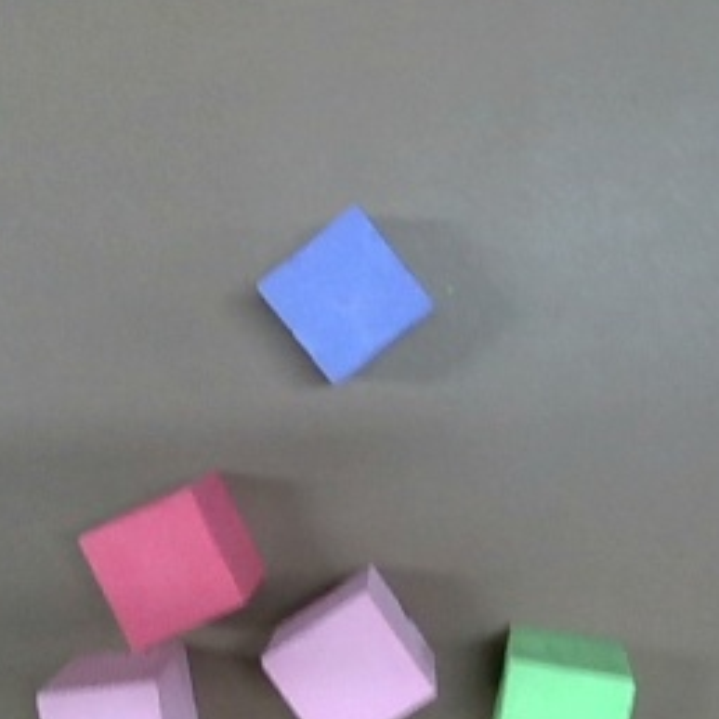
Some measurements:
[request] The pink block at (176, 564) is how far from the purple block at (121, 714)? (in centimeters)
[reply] 7.7cm.
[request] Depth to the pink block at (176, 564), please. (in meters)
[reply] 0.504m.
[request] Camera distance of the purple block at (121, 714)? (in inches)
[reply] 20.0in.
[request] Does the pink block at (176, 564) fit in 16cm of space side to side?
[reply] Yes.
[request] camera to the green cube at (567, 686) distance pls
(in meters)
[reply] 0.510m.
